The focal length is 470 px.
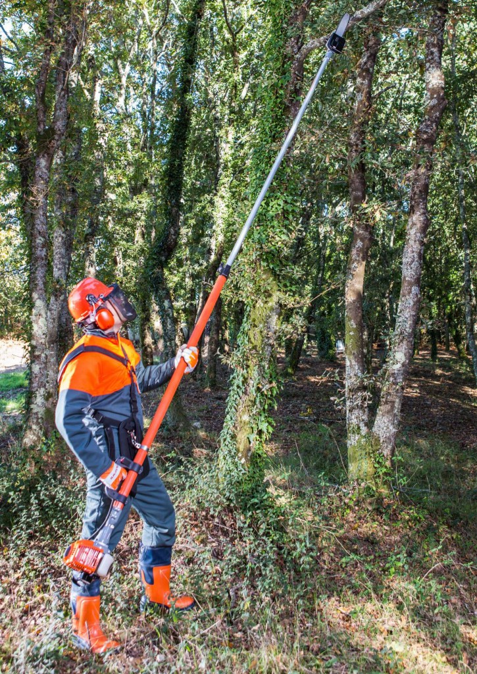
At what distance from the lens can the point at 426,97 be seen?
734 cm

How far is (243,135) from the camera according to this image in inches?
599

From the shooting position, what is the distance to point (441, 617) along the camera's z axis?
4605mm

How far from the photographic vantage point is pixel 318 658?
12.1 ft

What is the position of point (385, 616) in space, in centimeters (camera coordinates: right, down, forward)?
(142, 269, 457)

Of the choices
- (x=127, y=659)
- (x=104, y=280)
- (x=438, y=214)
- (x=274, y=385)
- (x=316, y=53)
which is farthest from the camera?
(x=438, y=214)

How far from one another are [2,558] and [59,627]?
1.31 meters

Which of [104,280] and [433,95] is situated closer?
[433,95]

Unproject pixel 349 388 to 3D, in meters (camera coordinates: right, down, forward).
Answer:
(1.73, 0.81, 7.39)

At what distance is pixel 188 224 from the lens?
19203 millimetres

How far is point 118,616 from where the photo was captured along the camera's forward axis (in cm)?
388

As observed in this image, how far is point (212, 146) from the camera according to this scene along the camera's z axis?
18719 millimetres

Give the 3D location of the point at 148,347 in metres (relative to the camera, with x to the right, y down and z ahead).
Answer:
(-3.48, 0.39, 18.27)

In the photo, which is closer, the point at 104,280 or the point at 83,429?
the point at 83,429

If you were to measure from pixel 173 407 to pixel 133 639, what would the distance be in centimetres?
800

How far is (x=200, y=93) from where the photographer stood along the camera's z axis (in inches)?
656

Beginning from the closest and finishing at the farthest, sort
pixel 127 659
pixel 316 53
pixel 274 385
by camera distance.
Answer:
pixel 127 659 → pixel 274 385 → pixel 316 53

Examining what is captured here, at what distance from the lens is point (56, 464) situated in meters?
7.18

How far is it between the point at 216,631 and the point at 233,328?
15806 mm

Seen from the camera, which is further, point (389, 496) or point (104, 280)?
point (104, 280)

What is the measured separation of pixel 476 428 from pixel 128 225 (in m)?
13.7

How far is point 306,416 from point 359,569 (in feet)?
29.8

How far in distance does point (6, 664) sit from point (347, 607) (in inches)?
125
